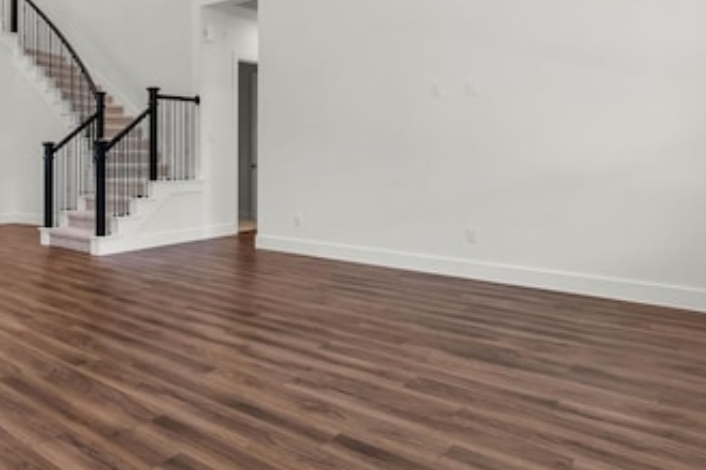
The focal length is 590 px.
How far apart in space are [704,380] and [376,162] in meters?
3.14

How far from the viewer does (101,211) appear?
5.86 meters

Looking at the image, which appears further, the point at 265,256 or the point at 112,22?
the point at 112,22

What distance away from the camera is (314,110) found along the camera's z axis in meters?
6.04

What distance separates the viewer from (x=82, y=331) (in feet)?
11.3

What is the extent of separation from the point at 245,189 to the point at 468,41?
464 cm

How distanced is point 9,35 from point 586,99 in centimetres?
783

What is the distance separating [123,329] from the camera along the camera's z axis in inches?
140

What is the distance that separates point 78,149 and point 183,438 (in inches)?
233

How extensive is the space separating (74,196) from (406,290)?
183 inches

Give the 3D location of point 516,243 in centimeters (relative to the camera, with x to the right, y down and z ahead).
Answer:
(128, 3, 519)

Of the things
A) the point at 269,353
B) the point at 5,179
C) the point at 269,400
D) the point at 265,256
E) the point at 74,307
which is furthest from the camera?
the point at 5,179

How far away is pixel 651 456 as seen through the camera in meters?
2.54

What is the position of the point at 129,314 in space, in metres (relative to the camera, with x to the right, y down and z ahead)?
(-1.52, 0.53, 3.87)

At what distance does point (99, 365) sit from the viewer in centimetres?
295

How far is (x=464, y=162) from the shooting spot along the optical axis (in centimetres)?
531

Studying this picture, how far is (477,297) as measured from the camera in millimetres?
4778

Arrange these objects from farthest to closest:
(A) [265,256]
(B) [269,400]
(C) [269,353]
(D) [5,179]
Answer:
(D) [5,179] → (A) [265,256] → (C) [269,353] → (B) [269,400]

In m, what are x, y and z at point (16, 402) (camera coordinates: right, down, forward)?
(-1.48, 0.73, 2.48)

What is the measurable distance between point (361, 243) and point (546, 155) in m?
1.87

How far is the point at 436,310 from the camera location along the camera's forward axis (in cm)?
437

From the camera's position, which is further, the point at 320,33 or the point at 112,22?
the point at 112,22

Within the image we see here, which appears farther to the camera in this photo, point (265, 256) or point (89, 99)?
point (89, 99)
